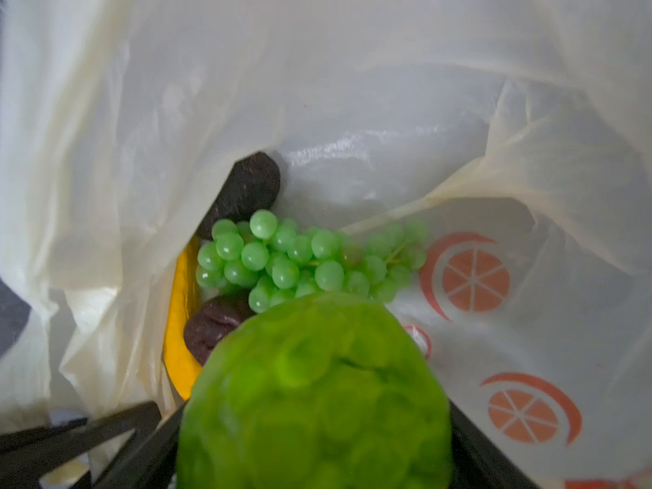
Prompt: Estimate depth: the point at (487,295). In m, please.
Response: Roughly 0.204 m from the viewpoint.

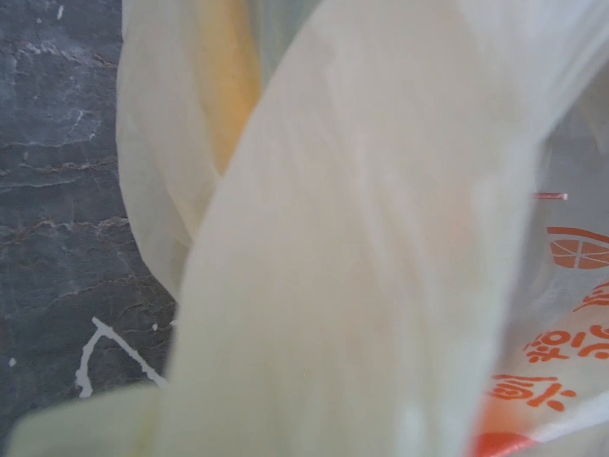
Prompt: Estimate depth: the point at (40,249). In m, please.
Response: Roughly 0.092 m from the viewpoint.

